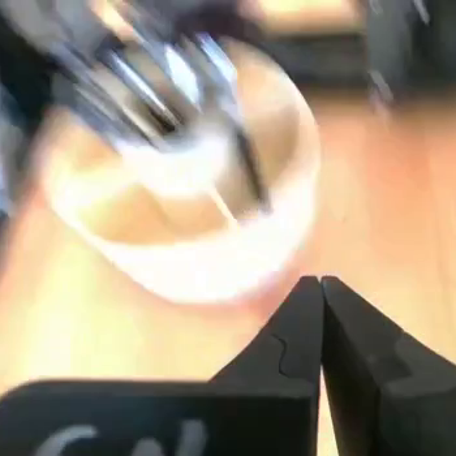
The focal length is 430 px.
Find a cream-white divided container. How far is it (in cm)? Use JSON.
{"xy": [202, 262], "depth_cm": 20.5}
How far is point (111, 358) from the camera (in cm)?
26.7
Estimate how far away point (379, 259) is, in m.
0.28
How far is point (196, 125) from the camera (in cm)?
19.5
